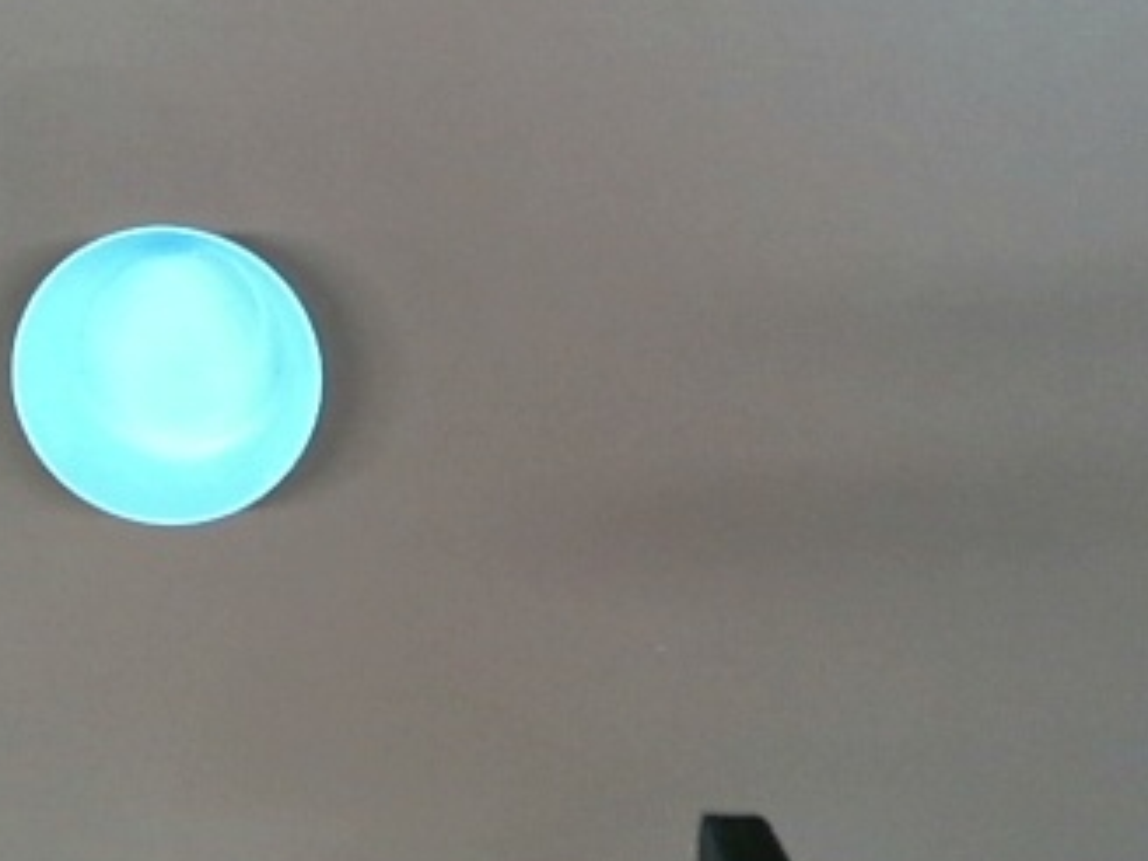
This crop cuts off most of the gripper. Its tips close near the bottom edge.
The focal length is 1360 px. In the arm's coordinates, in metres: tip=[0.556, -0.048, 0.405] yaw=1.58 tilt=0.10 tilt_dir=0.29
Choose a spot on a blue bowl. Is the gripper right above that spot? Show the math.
Blue bowl: at (162, 355)
Where the gripper would land: (337, 288)
Gap right in the picture ≈ -0.073 m
Gap up in the picture ≈ -0.026 m
Picture right, in the arm's axes = (cos(yaw), sin(yaw)) = (cos(1.58), sin(1.58)) = (-0.009, 1.000)
Picture up, in the arm's axes = (-sin(yaw), cos(yaw)) = (-1.000, -0.009)
Move = gap right * picture right + gap up * picture up = -0.073 * (-0.009, 1.000) + (-0.026) * (-1.000, -0.009) = (0.027, -0.073) m
Goal = tip + move = (0.556, -0.048) + (0.027, -0.073) = (0.583, -0.121) m
Distance to move = sqrt(0.027^2 + (-0.073)^2) = 0.078 m
Lined up (within 0.02 m)? 0.078 >= 0.02, so no
